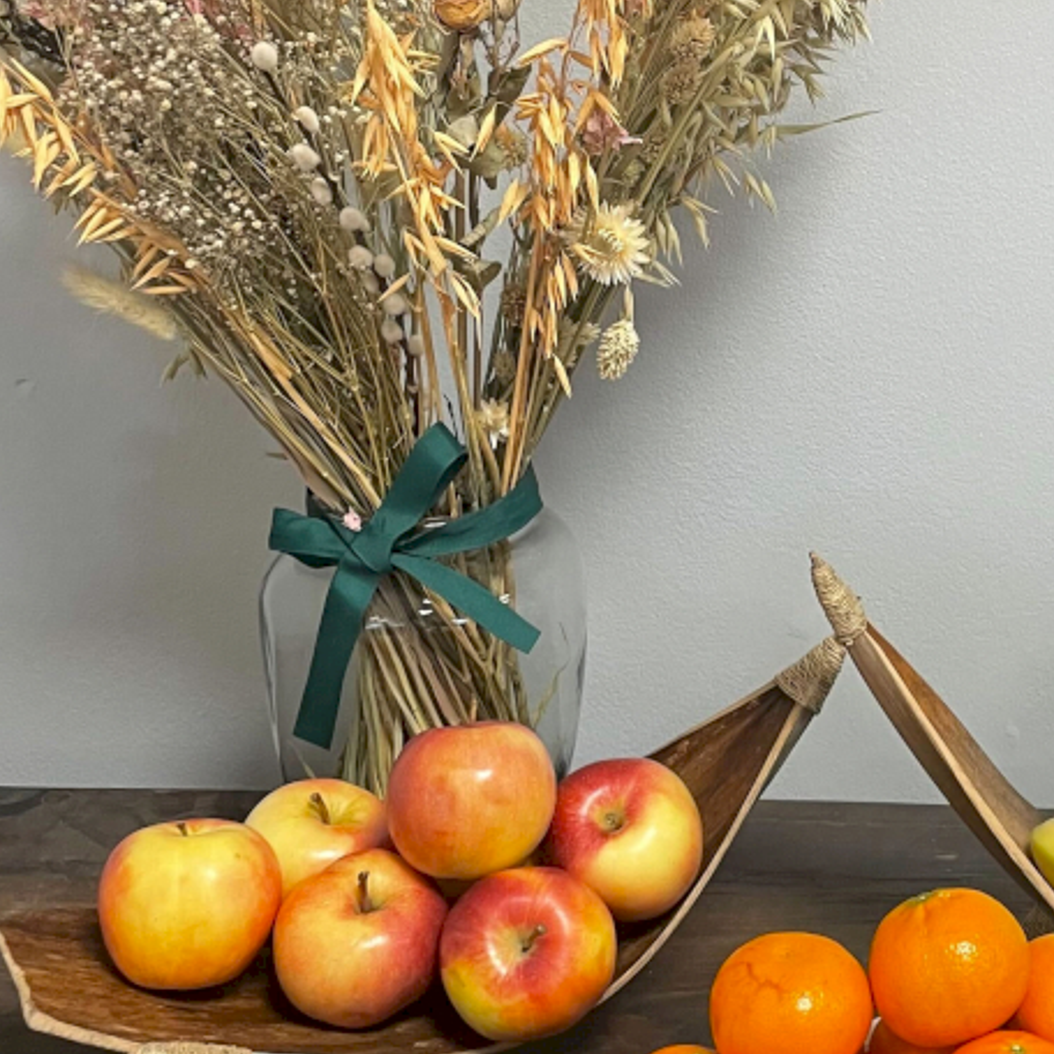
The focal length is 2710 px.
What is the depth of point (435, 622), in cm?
129.8
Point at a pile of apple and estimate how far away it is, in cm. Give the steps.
Location: (414, 884)
Edge pixels: (100, 921), (701, 847)
Apparent span = sqrt((701 - 100)^2 + (921 - 847)^2) = 606 px
Actual span ≈ 26.6 cm
Distance = focal length * actual span / apparent span = 2710 * 26.6 / 606 = 119.0 cm
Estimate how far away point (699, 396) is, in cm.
148.9
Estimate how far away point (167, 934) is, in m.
1.16
